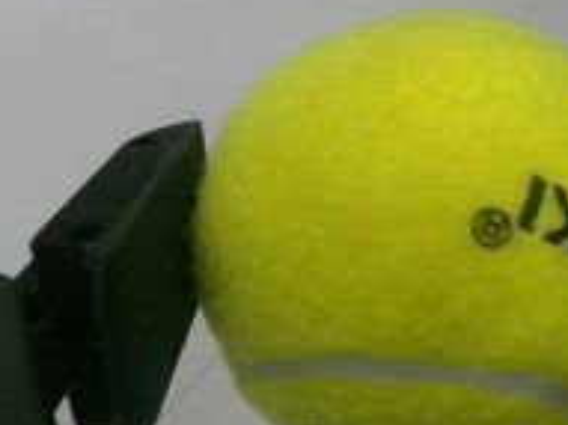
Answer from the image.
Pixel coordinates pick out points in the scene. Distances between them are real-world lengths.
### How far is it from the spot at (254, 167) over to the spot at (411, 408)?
1.5in.

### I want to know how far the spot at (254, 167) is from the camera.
3.5in.

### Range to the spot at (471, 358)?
3.0in.

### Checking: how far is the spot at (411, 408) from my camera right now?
3.1in.

